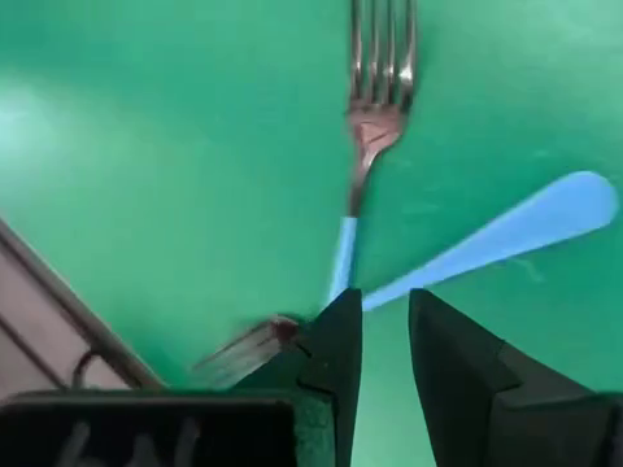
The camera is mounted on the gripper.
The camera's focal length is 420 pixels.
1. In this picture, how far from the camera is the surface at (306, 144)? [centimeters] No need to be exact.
17 cm.
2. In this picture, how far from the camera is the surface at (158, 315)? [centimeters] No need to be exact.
22 cm.
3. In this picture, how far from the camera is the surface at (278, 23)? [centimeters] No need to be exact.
16 cm.
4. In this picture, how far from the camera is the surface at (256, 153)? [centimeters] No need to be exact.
18 cm.
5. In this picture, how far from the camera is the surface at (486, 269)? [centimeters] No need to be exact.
15 cm.
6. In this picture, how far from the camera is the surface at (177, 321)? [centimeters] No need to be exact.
22 cm.
